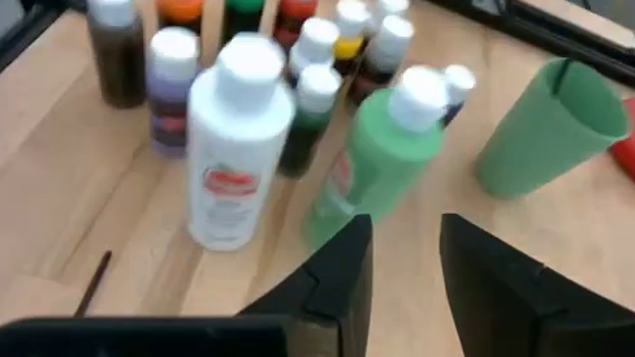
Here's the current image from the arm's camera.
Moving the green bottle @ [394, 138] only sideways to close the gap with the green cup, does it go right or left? right
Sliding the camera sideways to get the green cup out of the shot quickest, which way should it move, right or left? left
